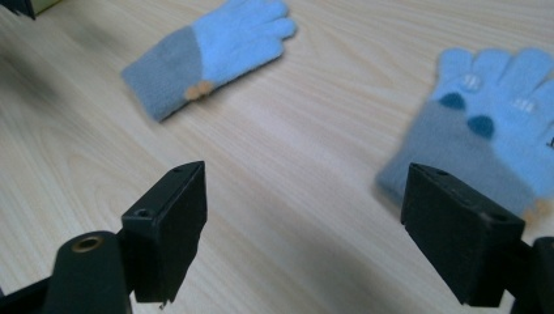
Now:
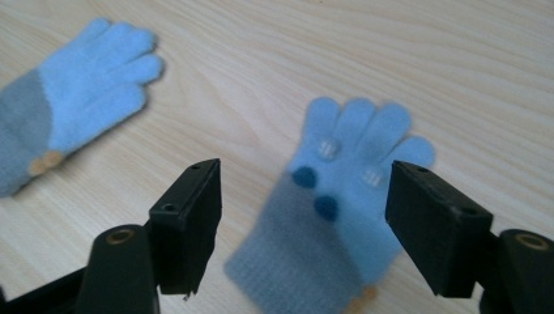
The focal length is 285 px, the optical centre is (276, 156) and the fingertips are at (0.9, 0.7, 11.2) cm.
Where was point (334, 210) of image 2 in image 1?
[490, 130]
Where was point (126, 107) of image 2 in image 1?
[267, 54]
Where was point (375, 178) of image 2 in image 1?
[528, 105]
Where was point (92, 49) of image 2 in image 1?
[235, 12]
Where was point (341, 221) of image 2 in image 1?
[498, 141]
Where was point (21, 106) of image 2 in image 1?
[178, 50]
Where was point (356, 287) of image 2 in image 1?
[527, 197]
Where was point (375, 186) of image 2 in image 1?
[529, 111]
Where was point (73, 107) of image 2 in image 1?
[221, 52]
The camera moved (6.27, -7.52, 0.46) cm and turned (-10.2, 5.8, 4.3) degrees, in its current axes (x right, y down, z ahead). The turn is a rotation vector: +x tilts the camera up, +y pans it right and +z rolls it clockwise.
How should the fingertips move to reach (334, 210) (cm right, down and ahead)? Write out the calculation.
Same point in image 1: (490, 130)
Lens distortion: small
With the camera's turn undone = (490, 130) rotated by (10.2, -5.8, -4.3) degrees = (450, 66)
Parallax in y = 66 − 210 = -144 px
Pixels from centre = 66 − 156 = -90 px
Depth = (focal length × move down − pixels from centre × move ahead) ÷ parallax = (285 × (-7.52) − (-90) × 0.46) ÷ (-144) = (-2143.2 − (-41.4)) ÷ (-144) = -2101.8 ÷ (-144) = 14.6 cm
Right of the camera = (x − centre x) × depth ÷ focal length = (334 − 276) × 14.6 ÷ 285 = 3.0 cm
Down from the camera = (y − centre y) × depth ÷ focal length = (210 − 156) × 14.6 ÷ 285 = 2.8 cm
Offset = (right, down, depth) − fingertips = (3.0, 2.8, 14.6) − (0.9, 0.7, 11.2) = (2.1, 2.1, 3.4) cm
Between the fingers? no
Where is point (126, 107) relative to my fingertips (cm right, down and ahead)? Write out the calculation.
Same point in image 1: (267, 54)
Lens distortion: small
With the camera's turn undone = (267, 54) rotated by (10.2, -5.8, -4.3) degrees = (225, -7)
Parallax in y = -7 − 107 = -114 px
Pixels from centre = -7 − 156 = -163 px
Depth = (focal length × move down − pixels from centre × move ahead) ÷ parallax = (285 × (-7.52) − (-163) × 0.46) ÷ (-114) = (-2143.2 − (-74.98)) ÷ (-114) = -2068.22 ÷ (-114) = 18.1 cm
Right of the camera = (x − centre x) × depth ÷ focal length = (126 − 276) × 18.1 ÷ 285 = -9.5 cm
Down from the camera = (y − centre y) × depth ÷ focal length = (107 − 156) × 18.1 ÷ 285 = -3.1 cm
Offset = (right, down, depth) − fingertips = (-9.5, -3.1, 18.1) − (0.9, 0.7, 11.2) = (-10.4, -3.8, 6.9) cm
Between the fingers? no
